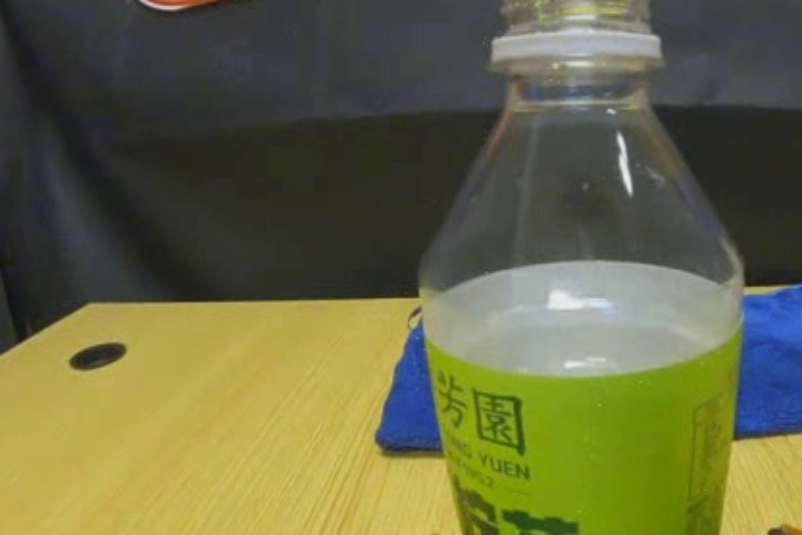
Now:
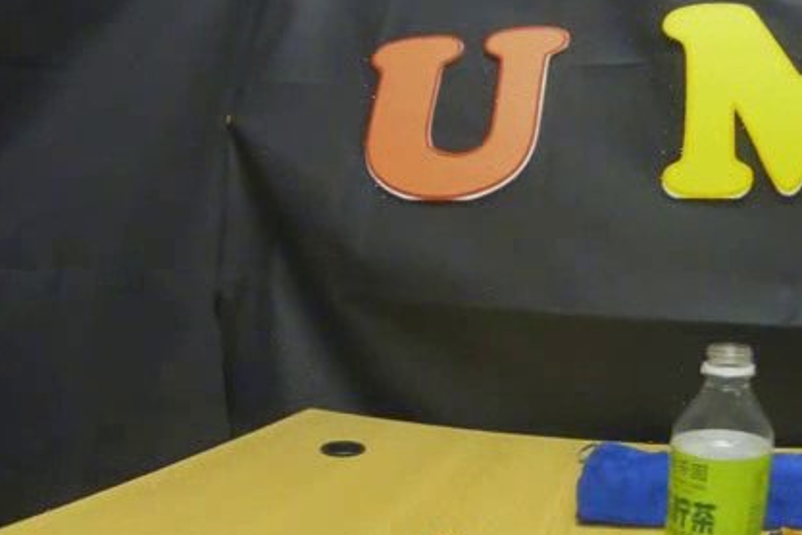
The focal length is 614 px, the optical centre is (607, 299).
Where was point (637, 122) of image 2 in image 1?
out of view
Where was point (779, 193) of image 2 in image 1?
out of view
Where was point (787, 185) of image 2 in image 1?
out of view
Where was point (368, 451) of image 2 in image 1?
[128, 354]
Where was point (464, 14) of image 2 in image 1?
out of view
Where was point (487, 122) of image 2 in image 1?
out of view
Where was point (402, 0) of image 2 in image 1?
out of view
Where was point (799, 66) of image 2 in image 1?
out of view
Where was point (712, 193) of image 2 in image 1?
out of view
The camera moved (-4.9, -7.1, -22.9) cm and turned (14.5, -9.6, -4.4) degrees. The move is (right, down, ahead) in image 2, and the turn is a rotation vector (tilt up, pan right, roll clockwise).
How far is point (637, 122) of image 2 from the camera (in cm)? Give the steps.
In image 1: out of view, so can't triangulate
Depth by eye ≈ 74.7 cm
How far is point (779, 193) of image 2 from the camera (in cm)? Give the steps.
In image 1: out of view, so can't triangulate
Depth by eye ≈ 70.1 cm
